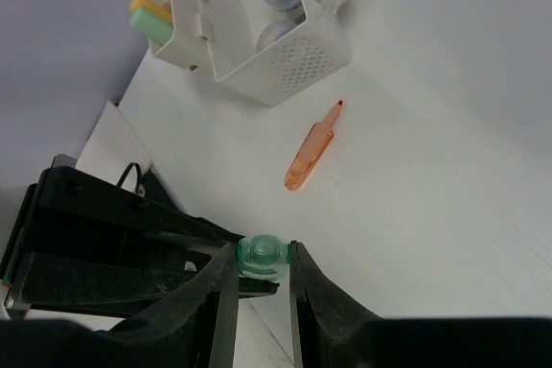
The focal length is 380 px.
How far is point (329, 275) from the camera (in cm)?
42.4
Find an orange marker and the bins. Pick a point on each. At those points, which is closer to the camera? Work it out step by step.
Orange marker: at (312, 149), depth ≈ 43.2 cm
Bins: at (287, 58), depth ≈ 39.0 cm
Depths: 39.0 < 43.2
Closer: bins
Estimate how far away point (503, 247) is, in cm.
33.0
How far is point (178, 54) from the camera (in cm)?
39.8
